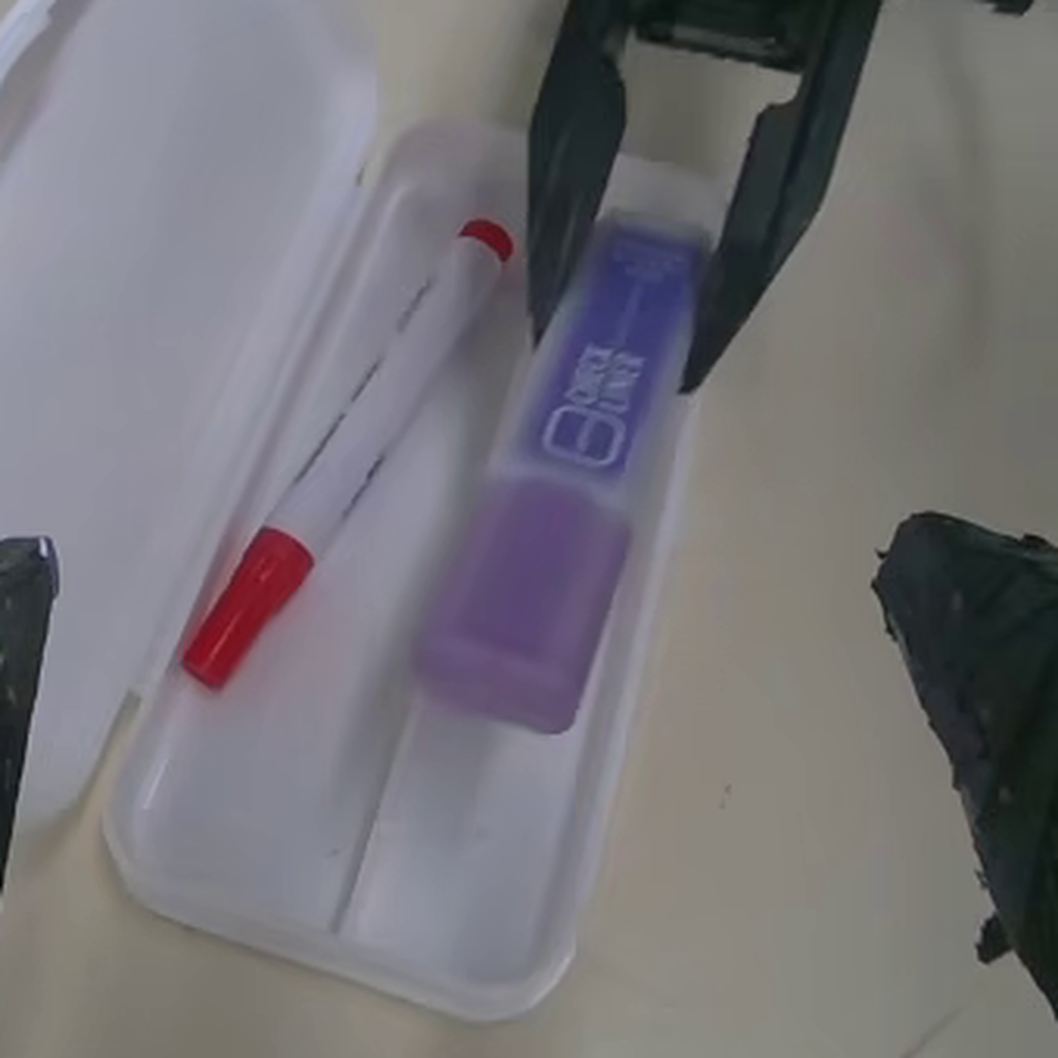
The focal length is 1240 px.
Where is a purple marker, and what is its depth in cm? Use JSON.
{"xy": [511, 633], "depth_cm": 21.6}
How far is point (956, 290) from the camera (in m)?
0.28
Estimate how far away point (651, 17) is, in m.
0.24
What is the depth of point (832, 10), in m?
0.22
